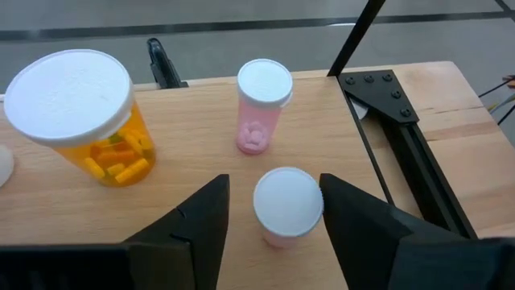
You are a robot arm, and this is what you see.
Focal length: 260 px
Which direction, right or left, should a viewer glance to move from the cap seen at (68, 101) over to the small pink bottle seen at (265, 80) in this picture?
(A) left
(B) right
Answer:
(B) right
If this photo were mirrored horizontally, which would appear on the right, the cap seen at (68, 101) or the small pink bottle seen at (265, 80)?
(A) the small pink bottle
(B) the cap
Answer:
(B) the cap
